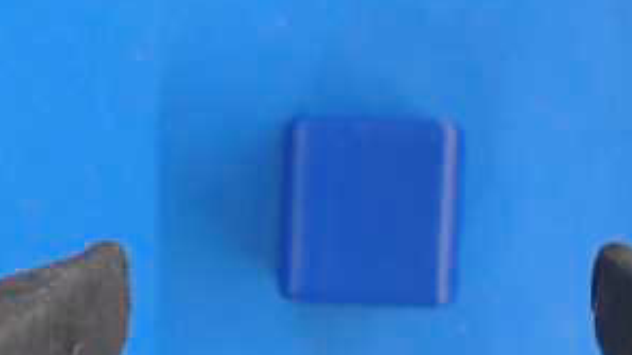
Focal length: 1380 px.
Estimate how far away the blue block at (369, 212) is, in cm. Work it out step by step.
Physical size ≈ 3.8 cm
Opposite edges: (366, 304), (374, 120)
Size in pixels = sqrt((374 - 366)^2 + (304 - 120)^2) = 184 px
Depth = focal length * physical size / size in pixels = 1380 * 3.8 / 184 = 28.5 cm
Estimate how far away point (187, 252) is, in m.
0.323
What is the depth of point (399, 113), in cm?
32.4
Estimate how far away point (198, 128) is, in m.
0.322
